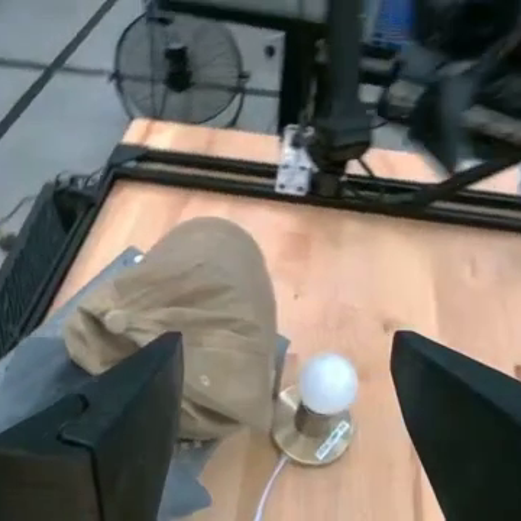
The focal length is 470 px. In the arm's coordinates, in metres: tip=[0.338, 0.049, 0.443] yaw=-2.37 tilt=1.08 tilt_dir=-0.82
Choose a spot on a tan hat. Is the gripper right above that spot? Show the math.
Tan hat: pixel (196, 313)
Where the gripper would land: below the image
Offset right in the image ≈ -0.040 m
Offset up in the image ≈ 0.156 m
Image right, in the arm's axes = (cos(yaw), sin(yaw)) = (cos(-2.37), sin(-2.37)) = (-0.717, -0.697)
Image up, in the arm's axes = (-sin(yaw), cos(yaw)) = (0.697, -0.717)
Move = offset right × image right + offset up × image up = -0.040 × (-0.717, -0.697) + 0.156 × (0.697, -0.717) = (0.137, -0.084) m
New position = tip + move = (0.338, 0.049) + (0.137, -0.084) = (0.475, -0.035) m
Distance to move = √(0.137² + (-0.084)²) = 0.161 m
Lined up (within 0.02 m)? 0.161 ≥ 0.02, so no
